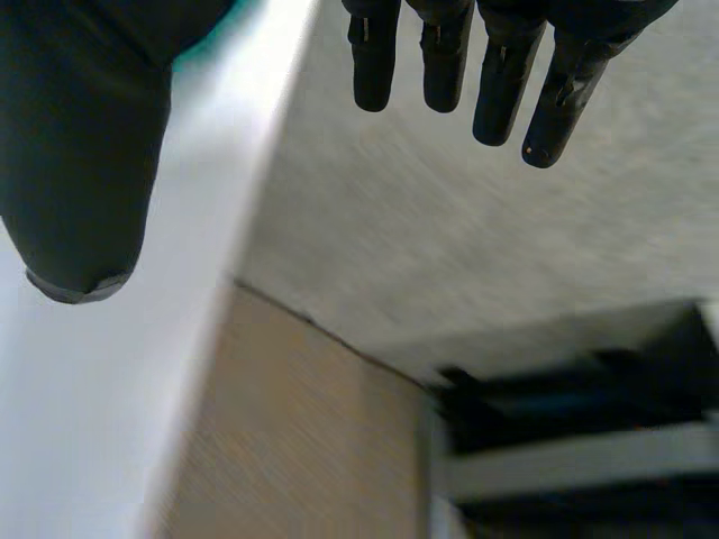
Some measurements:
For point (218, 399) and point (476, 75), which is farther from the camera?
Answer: I'd go with point (218, 399).
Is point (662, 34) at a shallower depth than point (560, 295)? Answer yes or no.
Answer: Yes.
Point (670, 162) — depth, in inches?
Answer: About 26.6 inches from the camera.
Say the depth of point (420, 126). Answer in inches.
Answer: It's about 26.2 inches away.
